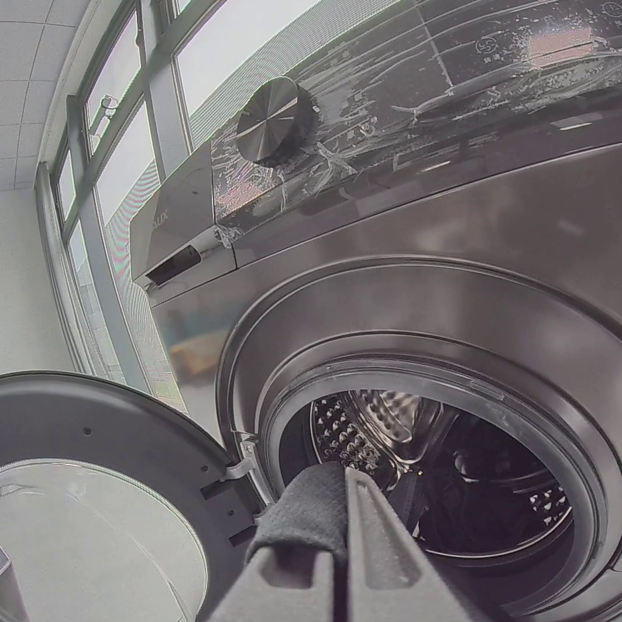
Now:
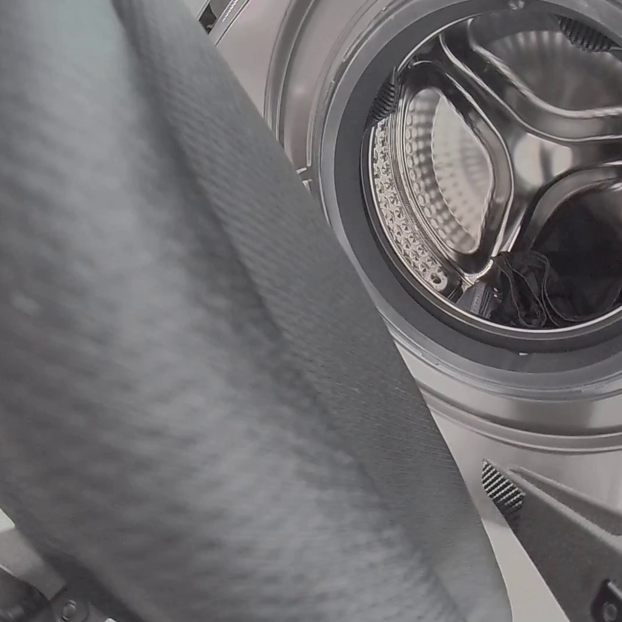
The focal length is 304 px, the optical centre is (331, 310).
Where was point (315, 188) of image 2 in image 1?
[260, 449]
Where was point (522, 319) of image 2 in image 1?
[443, 543]
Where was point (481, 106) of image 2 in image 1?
hidden
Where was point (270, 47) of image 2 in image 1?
[222, 338]
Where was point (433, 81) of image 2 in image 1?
hidden
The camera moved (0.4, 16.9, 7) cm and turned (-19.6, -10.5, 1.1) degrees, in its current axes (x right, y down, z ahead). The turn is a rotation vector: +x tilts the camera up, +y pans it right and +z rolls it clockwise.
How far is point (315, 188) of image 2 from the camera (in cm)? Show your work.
In image 1: (260, 449)
Lens distortion: too large to triangulate
Estimated depth ~ 29.2 cm
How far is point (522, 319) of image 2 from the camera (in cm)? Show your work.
In image 1: (443, 543)
Lens distortion: too large to triangulate
Estimated depth ~ 30.0 cm
